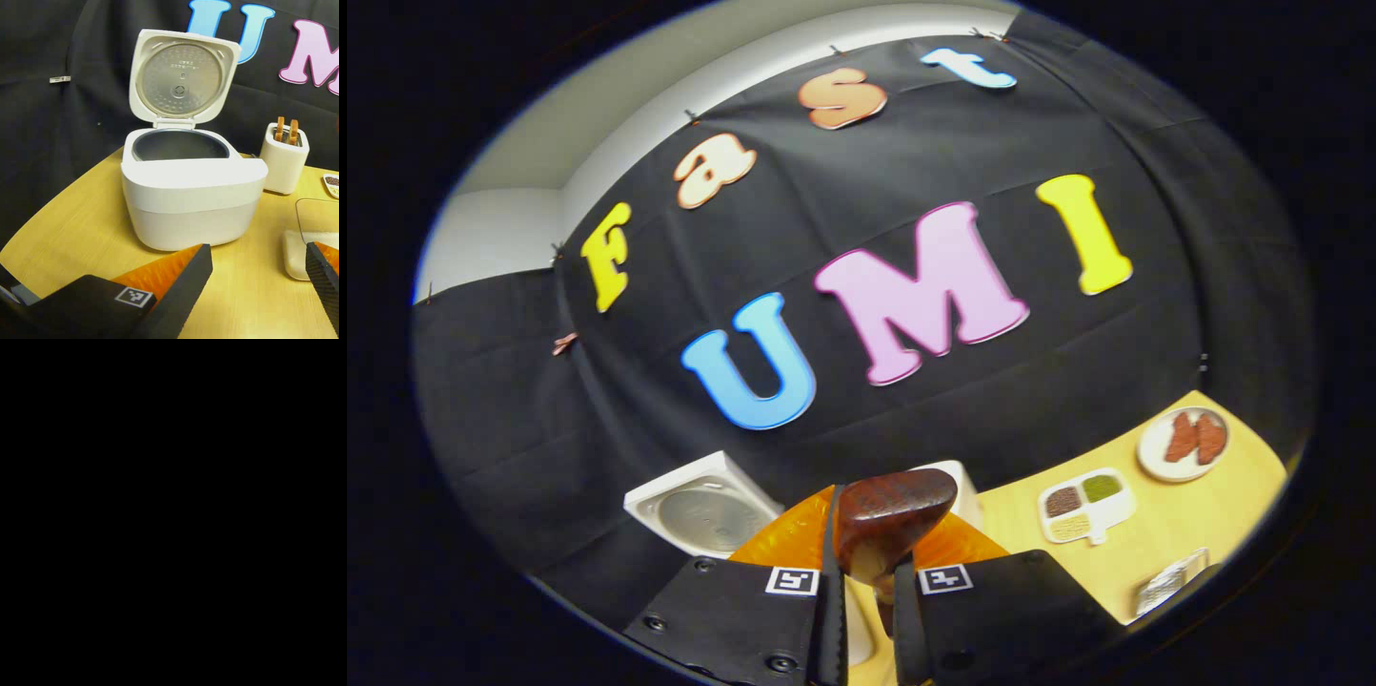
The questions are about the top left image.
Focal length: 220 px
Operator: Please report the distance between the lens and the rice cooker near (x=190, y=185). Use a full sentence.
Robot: The rice cooker near (x=190, y=185) has a depth from the camera of 11 inches.
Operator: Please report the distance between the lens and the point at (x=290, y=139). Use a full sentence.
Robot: The point at (x=290, y=139) has a depth from the camera of 20 inches.
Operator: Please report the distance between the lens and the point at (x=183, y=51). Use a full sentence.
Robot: The point at (x=183, y=51) has a depth from the camera of 17 inches.
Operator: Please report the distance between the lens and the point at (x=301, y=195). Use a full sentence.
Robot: The point at (x=301, y=195) has a depth from the camera of 22 inches.
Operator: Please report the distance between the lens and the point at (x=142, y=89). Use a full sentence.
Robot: The point at (x=142, y=89) has a depth from the camera of 19 inches.
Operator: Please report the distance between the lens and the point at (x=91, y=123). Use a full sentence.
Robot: The point at (x=91, y=123) has a depth from the camera of 38 inches.
